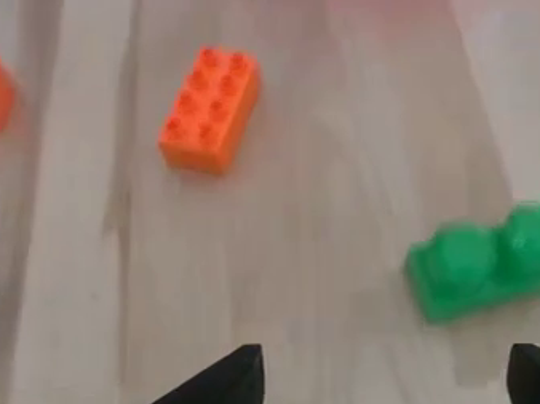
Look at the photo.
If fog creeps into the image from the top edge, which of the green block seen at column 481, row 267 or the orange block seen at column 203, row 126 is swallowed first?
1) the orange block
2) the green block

1) the orange block

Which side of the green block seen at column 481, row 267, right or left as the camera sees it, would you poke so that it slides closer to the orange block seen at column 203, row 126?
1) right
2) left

1) right

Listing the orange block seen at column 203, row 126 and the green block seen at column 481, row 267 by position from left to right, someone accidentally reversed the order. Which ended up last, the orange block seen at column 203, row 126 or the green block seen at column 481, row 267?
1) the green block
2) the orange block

2) the orange block

